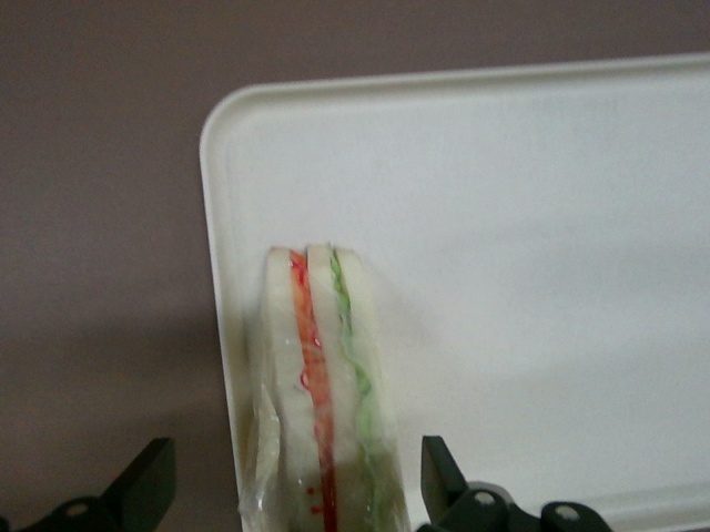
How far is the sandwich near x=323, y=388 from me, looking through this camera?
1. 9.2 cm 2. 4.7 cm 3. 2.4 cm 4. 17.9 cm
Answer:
4
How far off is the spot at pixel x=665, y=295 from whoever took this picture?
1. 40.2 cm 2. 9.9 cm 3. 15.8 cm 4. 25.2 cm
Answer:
4
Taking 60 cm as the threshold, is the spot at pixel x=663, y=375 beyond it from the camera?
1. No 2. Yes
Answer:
1
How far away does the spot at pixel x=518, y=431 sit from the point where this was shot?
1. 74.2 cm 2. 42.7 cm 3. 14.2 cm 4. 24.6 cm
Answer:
4
